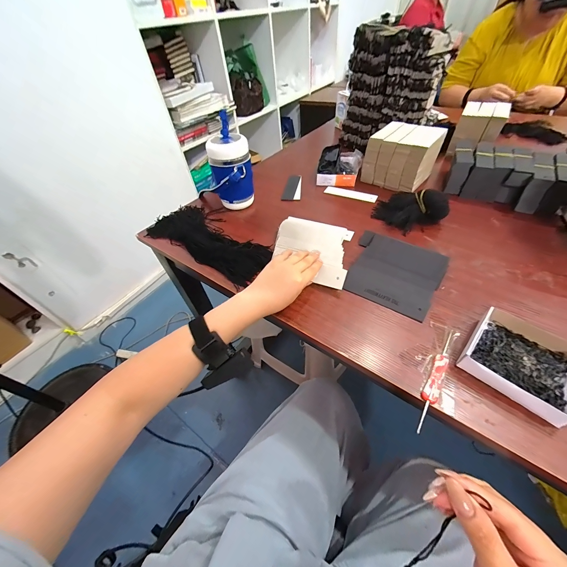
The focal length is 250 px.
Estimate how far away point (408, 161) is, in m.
0.558
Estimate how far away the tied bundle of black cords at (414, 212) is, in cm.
50.9
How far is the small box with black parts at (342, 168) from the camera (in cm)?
65.6
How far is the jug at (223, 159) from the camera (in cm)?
54.5
